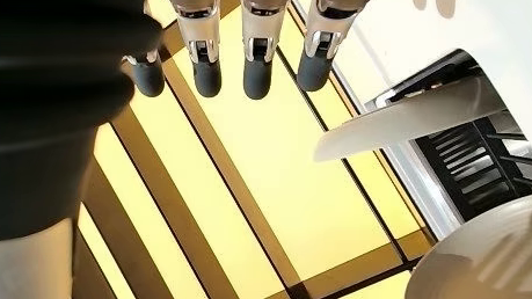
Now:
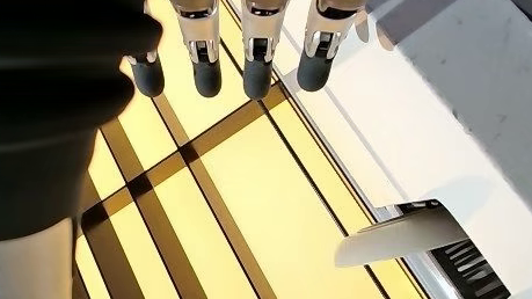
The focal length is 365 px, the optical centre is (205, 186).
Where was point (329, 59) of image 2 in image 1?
on the gripper
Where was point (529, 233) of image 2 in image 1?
out of view
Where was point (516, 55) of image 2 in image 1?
out of view
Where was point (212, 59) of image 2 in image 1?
on the gripper
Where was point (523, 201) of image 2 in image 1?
out of view
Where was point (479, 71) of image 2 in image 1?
out of view
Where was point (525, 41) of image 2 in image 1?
out of view
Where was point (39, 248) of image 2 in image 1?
on the gripper
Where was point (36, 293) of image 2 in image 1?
on the gripper
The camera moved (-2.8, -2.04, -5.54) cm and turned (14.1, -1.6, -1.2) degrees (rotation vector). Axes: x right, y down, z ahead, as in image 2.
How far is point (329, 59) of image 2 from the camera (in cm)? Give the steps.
Match in image 1: it moves with the camera, so can't triangulate
Estimated depth: about 13.9 cm
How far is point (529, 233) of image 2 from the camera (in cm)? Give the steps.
Match in image 1: out of view, so can't triangulate
Estimated depth: about 11.9 cm
